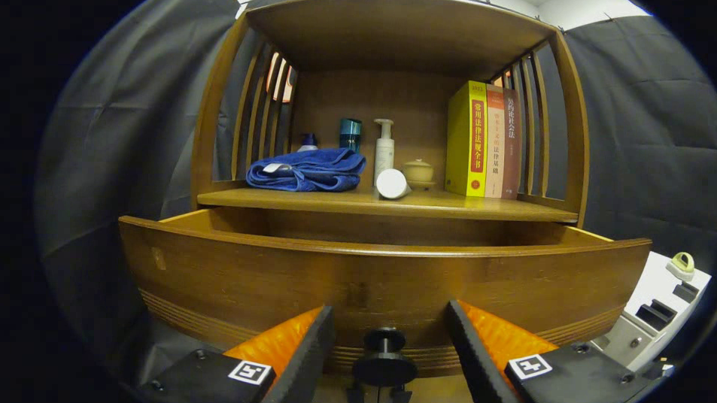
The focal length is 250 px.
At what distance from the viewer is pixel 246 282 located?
0.511 feet

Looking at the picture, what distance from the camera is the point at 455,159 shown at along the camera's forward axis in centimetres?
56.4

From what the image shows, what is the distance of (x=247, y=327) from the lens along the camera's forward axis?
161mm

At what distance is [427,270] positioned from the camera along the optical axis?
5.53 inches

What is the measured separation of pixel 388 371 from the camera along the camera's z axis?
0.348 feet

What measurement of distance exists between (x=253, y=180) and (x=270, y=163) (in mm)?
51

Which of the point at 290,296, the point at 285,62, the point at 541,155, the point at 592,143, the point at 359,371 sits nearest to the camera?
the point at 359,371

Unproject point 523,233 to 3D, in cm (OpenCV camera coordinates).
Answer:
(28.9, 6.2, 36.2)

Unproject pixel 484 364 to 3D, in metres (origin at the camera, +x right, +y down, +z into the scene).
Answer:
(0.048, 0.075, 0.068)

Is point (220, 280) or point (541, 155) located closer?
point (220, 280)

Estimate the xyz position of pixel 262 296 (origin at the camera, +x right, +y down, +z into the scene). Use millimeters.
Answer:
(-71, 76, 155)

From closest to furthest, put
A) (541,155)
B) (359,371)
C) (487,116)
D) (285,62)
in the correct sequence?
(359,371), (541,155), (487,116), (285,62)

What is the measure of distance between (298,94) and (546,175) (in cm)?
71.0

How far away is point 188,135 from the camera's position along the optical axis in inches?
34.17

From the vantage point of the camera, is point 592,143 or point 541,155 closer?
point 541,155

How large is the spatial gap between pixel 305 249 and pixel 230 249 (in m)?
0.058

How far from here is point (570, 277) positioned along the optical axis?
0.432ft

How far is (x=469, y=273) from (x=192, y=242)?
0.202m

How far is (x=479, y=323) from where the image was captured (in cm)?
10.6

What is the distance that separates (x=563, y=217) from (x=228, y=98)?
1.345 metres

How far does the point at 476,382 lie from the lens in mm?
65

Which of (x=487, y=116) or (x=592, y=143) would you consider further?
(x=592, y=143)

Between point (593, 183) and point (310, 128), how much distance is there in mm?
1465
